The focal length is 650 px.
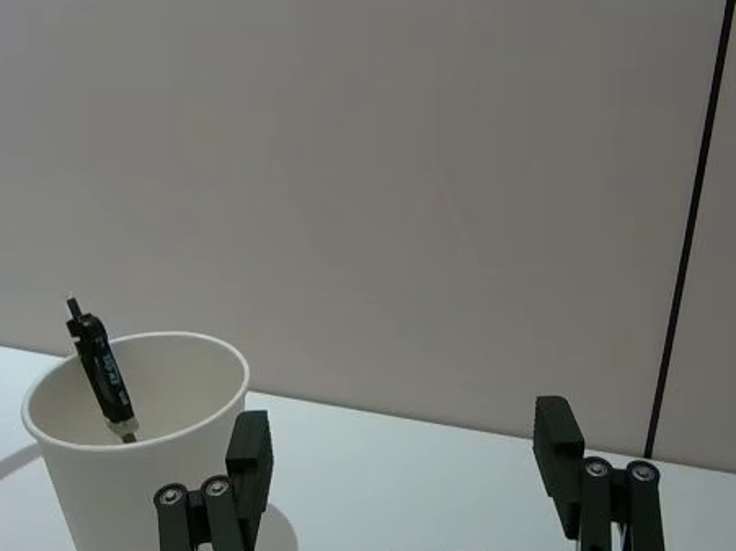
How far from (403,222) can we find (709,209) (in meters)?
0.165

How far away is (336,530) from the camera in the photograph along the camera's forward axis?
360 mm

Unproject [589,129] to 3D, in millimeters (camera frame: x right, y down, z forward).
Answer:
(114, -75, 323)

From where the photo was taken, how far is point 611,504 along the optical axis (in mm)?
139

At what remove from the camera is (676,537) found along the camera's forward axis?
1.156 ft

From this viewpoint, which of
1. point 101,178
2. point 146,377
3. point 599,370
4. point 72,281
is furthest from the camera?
point 72,281

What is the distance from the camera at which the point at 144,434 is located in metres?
0.311

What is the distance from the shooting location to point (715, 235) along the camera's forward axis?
1.073ft

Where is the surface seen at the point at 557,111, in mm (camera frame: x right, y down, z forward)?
(98, -85, 324)

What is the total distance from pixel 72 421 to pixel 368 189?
19.5 centimetres

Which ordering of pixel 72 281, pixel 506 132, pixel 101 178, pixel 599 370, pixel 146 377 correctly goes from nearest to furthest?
pixel 146 377, pixel 506 132, pixel 599 370, pixel 101 178, pixel 72 281

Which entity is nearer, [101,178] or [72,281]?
[101,178]

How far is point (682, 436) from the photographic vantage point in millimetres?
386

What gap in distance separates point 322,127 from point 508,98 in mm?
108

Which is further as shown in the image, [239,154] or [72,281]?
[72,281]

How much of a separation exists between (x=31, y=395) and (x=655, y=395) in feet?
1.077

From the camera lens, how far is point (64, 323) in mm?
508

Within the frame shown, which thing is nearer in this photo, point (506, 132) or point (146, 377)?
point (146, 377)

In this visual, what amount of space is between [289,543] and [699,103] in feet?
1.009

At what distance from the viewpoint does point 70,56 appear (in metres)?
0.400

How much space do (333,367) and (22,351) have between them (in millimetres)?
266

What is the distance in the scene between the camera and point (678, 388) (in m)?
0.373

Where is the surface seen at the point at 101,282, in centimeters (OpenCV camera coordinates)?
(-19.5, 0.5, 47.8)
